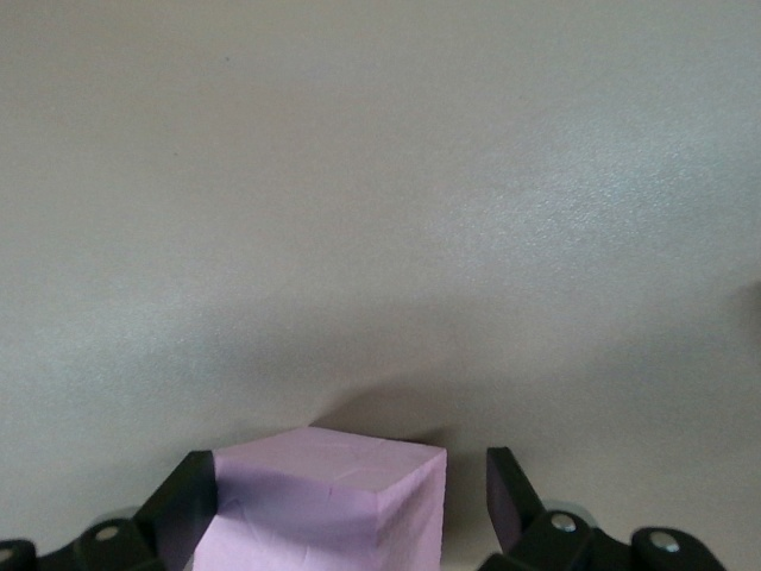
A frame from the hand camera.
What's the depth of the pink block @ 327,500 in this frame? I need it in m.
about 0.128 m
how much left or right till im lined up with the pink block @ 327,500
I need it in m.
left: 0.005 m
